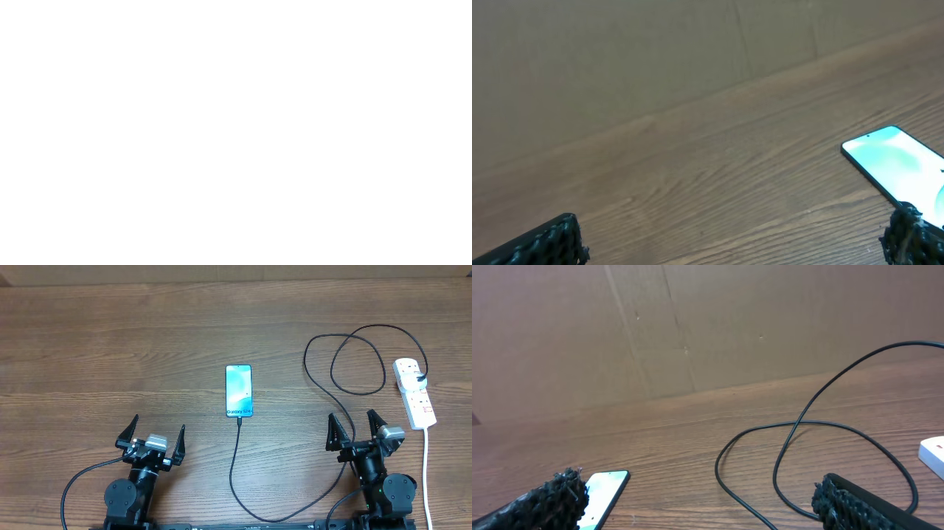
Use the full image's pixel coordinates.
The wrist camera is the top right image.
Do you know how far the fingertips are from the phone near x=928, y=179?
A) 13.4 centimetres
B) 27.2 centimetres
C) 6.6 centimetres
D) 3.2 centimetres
B)

